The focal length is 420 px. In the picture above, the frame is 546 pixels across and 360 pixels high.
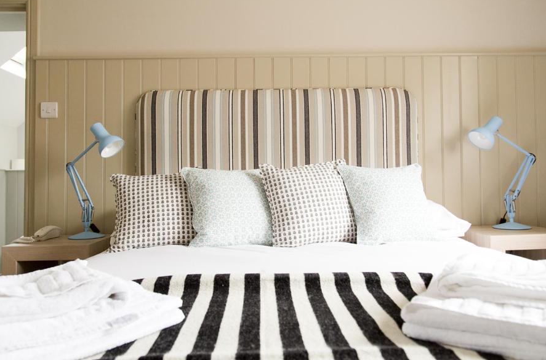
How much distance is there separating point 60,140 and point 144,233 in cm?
106

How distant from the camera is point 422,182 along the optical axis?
2491 mm

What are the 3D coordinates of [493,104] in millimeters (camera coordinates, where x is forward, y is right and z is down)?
(2516, 1313, -451)

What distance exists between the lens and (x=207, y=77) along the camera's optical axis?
8.19 ft

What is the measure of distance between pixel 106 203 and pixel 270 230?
114cm

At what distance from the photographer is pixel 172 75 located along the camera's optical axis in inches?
98.2

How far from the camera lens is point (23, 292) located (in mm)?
804

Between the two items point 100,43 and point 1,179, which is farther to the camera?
point 1,179

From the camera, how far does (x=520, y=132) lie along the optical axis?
252 centimetres

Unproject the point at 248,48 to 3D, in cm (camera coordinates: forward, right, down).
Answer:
(252, -14, -79)

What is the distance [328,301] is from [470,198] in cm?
185

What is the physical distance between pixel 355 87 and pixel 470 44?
754mm

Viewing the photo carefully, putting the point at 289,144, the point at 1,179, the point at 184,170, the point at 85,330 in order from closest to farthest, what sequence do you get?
the point at 85,330, the point at 184,170, the point at 289,144, the point at 1,179

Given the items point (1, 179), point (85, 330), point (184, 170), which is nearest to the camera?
point (85, 330)

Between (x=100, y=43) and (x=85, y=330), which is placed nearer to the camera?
(x=85, y=330)

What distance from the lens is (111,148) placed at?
227 cm

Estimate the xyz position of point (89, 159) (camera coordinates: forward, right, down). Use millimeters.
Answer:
(2477, -1070, -119)

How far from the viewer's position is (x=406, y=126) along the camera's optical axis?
241 cm

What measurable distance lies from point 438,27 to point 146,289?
2296 mm

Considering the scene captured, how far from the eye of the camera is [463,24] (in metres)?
2.54

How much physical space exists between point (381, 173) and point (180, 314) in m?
1.34

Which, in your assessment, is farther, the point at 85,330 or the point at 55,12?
the point at 55,12

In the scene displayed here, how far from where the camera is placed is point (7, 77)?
15.5ft
